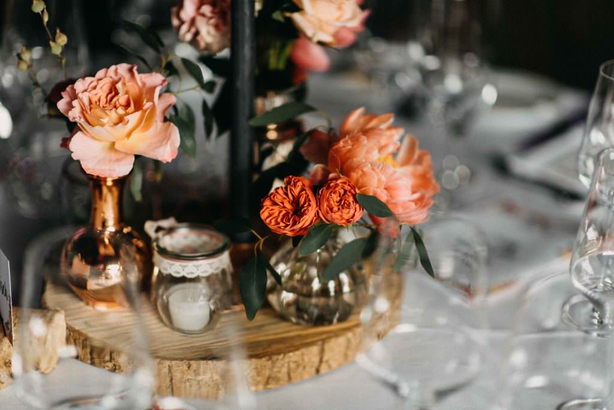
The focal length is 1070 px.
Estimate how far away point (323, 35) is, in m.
0.93
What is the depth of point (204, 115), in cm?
96.9
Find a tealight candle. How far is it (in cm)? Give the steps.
Position in the image: (189, 306)
Edges: (185, 283), (193, 331)
Apparent span = √((193 - 185)² + (331 - 283)²) = 49 px
Actual span ≈ 3.9 cm
Depth = focal length · actual span / apparent span = 1070 · 3.9 / 49 = 85.2 cm
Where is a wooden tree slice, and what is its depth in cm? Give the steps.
Position in the image: (211, 348)
Edges: (67, 335), (384, 331)
Apparent span = √((384 - 67)² + (335 - 331)²) = 317 px
Actual span ≈ 25.6 cm
Depth = focal length · actual span / apparent span = 1070 · 25.6 / 317 = 86.4 cm
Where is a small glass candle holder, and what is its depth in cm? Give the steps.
Position in the image: (190, 275)
Edges: (181, 223), (198, 334)
Apparent span = √((198 - 181)² + (334 - 223)²) = 112 px
Actual span ≈ 9.2 cm
Depth = focal length · actual span / apparent span = 1070 · 9.2 / 112 = 87.9 cm
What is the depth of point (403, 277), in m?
0.87
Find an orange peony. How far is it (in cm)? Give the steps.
Position in the image: (384, 166)
Edges: (343, 122), (428, 209)
Apparent span = √((428 - 343)² + (209 - 122)²) = 122 px
Actual span ≈ 9.7 cm
Depth = focal length · actual span / apparent span = 1070 · 9.7 / 122 = 85.1 cm
